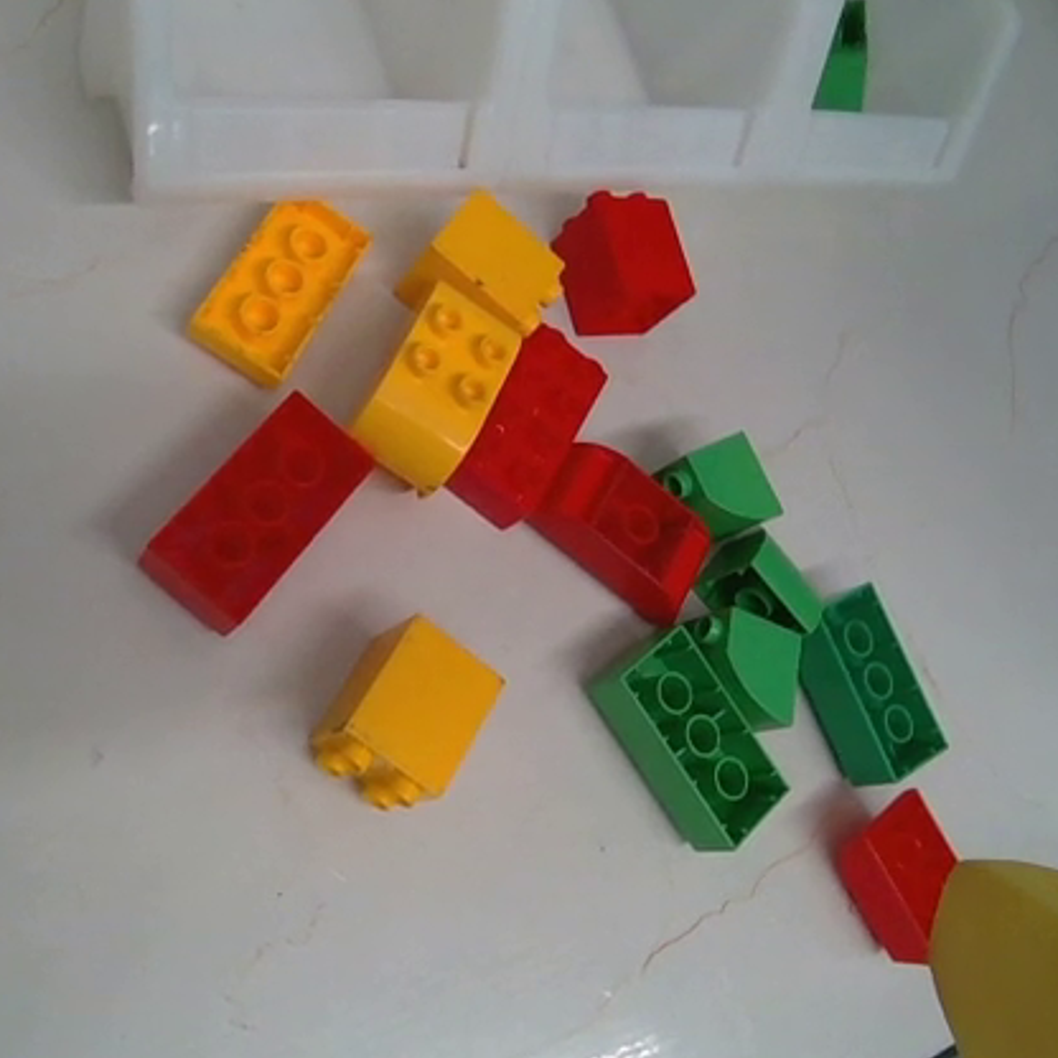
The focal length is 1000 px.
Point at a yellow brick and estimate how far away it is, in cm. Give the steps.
Location: (410, 713)
Edge pixels: (359, 794), (455, 641)
Size in the image = √((455 - 359)² + (794 - 641)²) = 181 px
Real size ≈ 5.1 cm
Depth = focal length × real size / size in the image = 1000 × 5.1 / 181 = 28.2 cm
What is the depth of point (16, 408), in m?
0.272
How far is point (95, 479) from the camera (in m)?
0.275
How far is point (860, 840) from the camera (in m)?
0.325
